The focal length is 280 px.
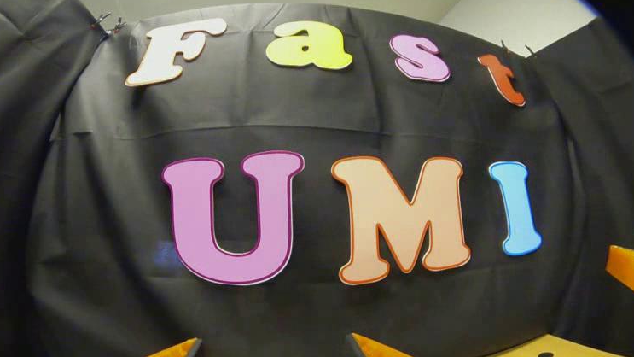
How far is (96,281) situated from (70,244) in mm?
126

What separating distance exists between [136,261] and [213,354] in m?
0.315

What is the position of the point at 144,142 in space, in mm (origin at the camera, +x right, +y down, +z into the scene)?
(-416, -118, 572)

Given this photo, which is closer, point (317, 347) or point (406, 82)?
point (317, 347)

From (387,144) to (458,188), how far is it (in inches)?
8.37

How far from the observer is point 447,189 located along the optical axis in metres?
0.604

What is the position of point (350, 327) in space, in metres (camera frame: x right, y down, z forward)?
(0.086, 0.367, 0.518)

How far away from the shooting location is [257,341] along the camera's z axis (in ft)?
1.633

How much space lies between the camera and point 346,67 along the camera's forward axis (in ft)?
2.304

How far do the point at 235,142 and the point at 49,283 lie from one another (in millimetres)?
631

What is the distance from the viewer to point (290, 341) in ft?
1.654

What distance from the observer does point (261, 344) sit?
497 mm

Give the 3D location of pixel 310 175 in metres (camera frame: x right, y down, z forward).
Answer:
(-0.014, -0.008, 0.592)

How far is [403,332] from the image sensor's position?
1.682 ft

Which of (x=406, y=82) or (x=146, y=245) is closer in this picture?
(x=146, y=245)

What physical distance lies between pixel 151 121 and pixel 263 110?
0.287 metres

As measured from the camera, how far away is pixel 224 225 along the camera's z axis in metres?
0.549

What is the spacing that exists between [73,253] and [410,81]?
3.389ft

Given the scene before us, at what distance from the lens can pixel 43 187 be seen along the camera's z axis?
0.436 m

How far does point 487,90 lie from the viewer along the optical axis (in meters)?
0.743

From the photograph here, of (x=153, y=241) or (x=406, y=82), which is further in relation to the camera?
(x=406, y=82)
